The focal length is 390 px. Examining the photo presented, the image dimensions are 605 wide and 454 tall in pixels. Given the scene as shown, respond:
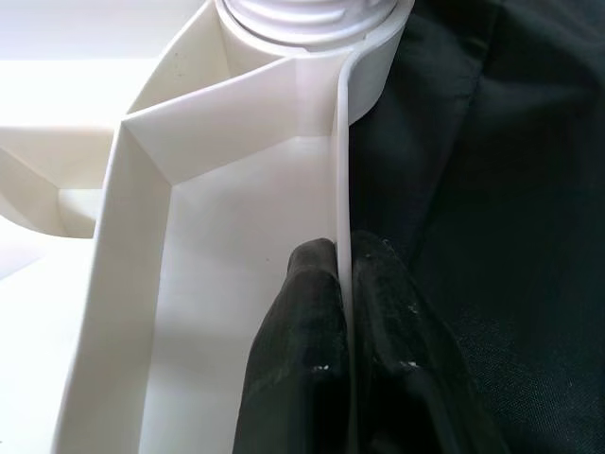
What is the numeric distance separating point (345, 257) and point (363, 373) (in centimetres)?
2.3

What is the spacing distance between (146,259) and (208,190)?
0.034 metres

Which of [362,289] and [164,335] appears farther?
[164,335]

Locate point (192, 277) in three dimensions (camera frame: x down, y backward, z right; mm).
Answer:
(17, -131, -39)

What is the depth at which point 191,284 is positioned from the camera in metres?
0.130

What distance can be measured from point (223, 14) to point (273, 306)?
0.119 meters

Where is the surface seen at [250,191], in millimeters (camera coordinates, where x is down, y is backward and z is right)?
(-13, -142, -21)

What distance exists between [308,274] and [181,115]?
0.079 meters

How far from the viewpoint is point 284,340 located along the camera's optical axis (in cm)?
6.1

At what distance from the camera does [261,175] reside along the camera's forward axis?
144 mm

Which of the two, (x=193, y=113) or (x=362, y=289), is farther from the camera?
(x=193, y=113)

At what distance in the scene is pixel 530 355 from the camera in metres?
0.112

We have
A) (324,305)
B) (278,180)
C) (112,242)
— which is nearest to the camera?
(324,305)

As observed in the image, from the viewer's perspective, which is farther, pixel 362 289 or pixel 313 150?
pixel 313 150

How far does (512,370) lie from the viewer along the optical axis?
0.110 m

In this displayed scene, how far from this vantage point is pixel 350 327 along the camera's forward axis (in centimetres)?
7.2

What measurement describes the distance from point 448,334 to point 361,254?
0.071 feet

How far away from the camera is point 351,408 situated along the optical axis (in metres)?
0.066

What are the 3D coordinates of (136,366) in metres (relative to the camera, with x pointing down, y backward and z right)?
(0.040, -0.111, -0.049)

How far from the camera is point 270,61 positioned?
0.421 ft

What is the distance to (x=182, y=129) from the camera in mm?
127

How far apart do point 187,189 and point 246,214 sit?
2.6 cm

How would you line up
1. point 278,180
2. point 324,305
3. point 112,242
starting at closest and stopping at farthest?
point 324,305 < point 112,242 < point 278,180
